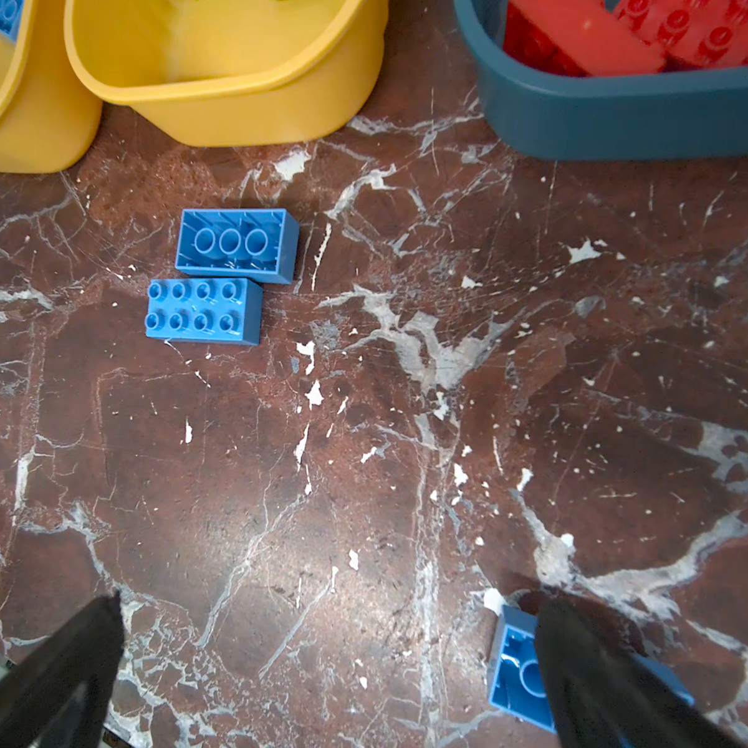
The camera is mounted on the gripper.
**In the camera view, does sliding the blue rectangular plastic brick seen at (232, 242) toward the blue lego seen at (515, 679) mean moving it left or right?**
Right.

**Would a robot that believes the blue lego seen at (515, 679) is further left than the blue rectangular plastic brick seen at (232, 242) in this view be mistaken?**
Yes.

